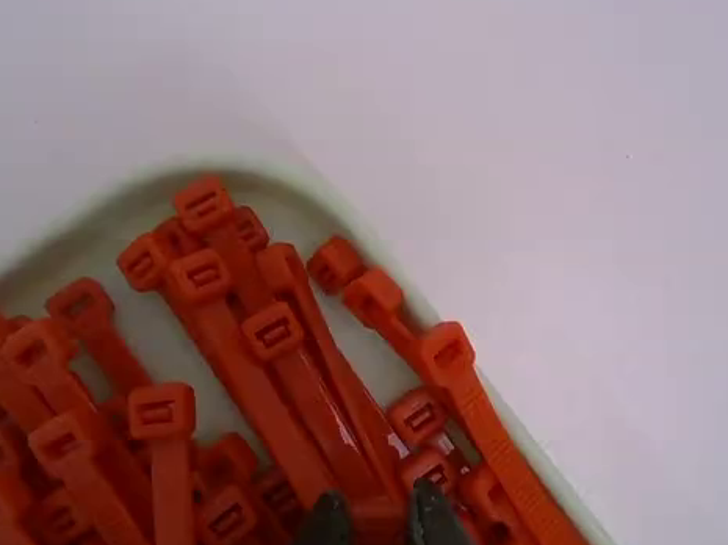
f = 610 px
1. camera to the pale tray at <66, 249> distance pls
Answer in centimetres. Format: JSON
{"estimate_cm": 11.1}
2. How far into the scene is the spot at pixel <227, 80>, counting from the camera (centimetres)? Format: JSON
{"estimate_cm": 13.1}
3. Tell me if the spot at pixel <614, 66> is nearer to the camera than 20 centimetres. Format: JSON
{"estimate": true}
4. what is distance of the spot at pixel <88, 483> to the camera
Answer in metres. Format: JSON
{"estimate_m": 0.095}
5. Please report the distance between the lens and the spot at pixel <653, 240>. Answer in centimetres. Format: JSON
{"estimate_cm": 13.0}
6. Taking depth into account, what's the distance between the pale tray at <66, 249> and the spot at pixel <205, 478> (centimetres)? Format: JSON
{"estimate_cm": 4.8}
